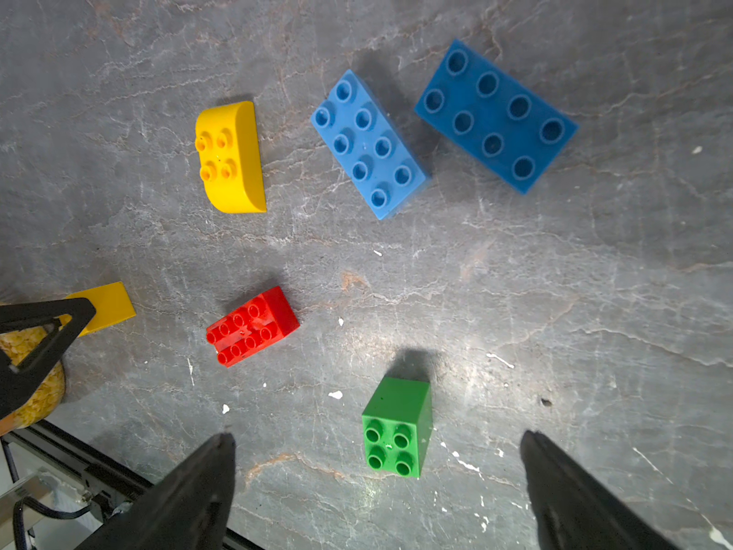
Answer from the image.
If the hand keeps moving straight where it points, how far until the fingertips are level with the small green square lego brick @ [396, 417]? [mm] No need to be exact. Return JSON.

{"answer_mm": 55}

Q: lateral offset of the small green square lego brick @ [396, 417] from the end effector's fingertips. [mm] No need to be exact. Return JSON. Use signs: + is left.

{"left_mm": -8}

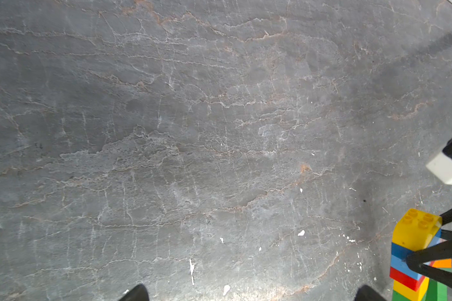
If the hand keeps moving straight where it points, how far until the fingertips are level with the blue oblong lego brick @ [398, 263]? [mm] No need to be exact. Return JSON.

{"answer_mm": 125}

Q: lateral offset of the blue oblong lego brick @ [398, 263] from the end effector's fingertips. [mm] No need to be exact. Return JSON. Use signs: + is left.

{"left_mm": -181}

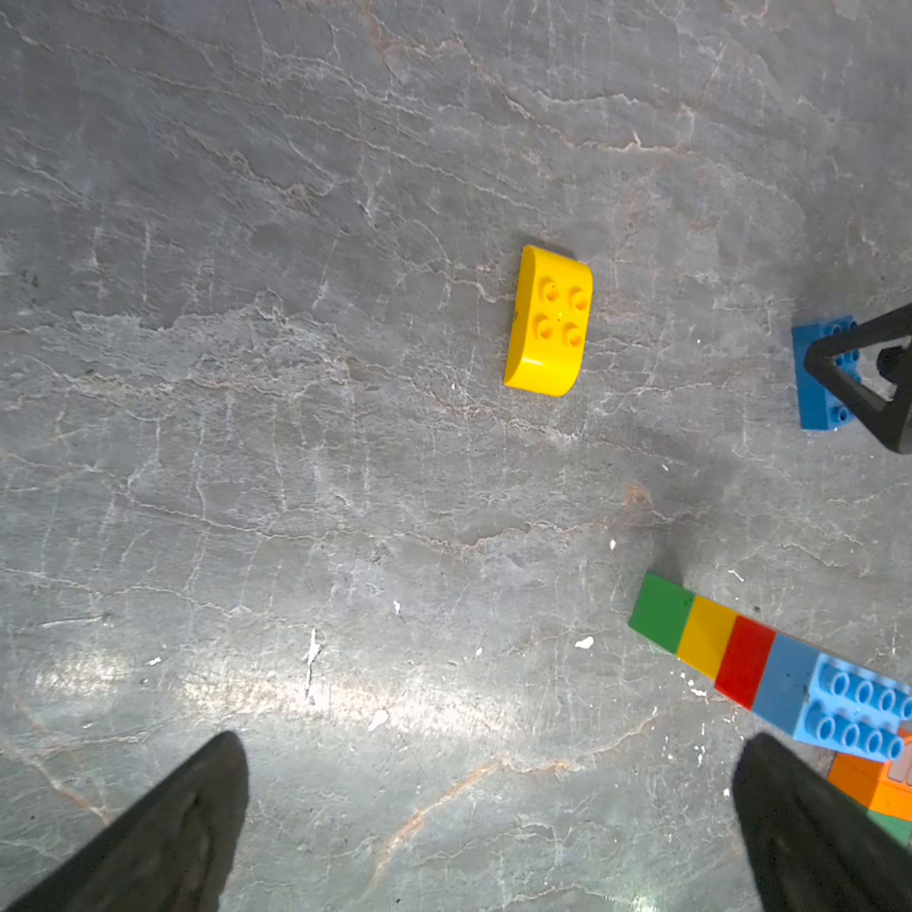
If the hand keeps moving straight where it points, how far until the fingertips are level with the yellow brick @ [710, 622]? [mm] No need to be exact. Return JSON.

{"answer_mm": 127}

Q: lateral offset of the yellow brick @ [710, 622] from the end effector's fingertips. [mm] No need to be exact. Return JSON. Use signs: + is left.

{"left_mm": -106}

